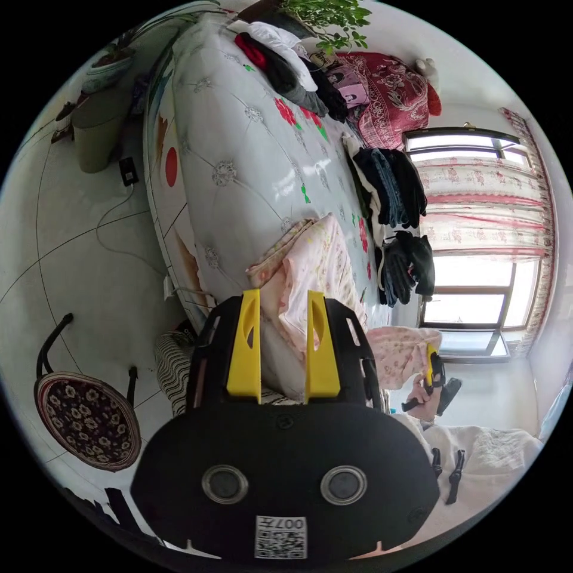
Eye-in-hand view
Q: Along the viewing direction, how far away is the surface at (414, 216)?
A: The camera is 24.0 inches from the surface at (414, 216).
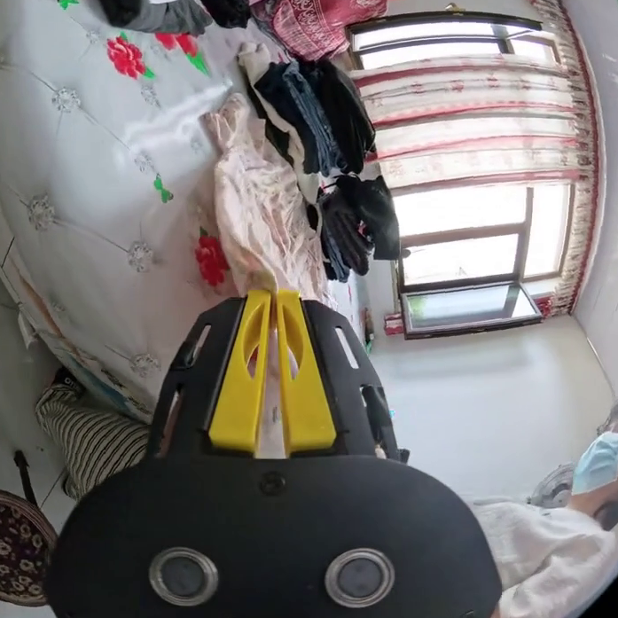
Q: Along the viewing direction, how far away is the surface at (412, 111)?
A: The camera is 57.1 inches from the surface at (412, 111).
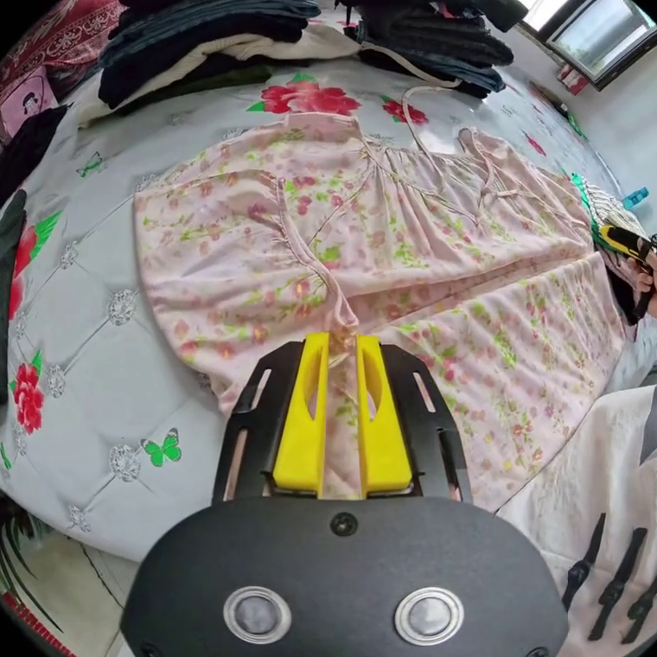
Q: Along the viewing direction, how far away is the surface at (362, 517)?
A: The camera is 1.8 inches from the surface at (362, 517).
